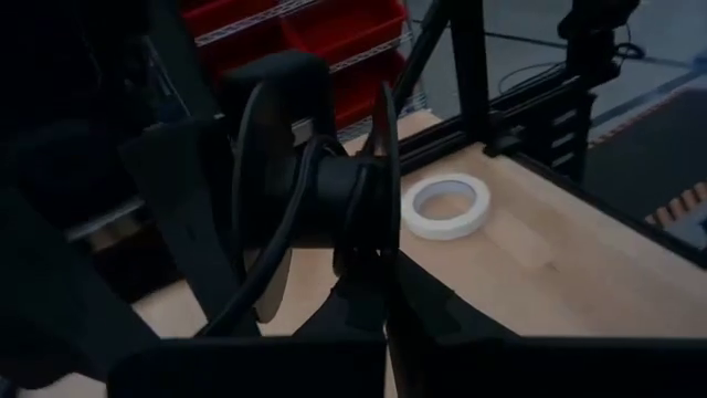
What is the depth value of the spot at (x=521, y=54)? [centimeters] 296.6 cm
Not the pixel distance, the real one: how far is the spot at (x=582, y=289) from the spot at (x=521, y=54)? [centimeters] 316.6 cm
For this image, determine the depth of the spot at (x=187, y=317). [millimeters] 454 mm
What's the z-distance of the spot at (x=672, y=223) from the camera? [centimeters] 122.7 cm
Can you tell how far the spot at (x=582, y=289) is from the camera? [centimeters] 33.4 cm
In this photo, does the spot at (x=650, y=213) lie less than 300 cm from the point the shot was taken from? Yes
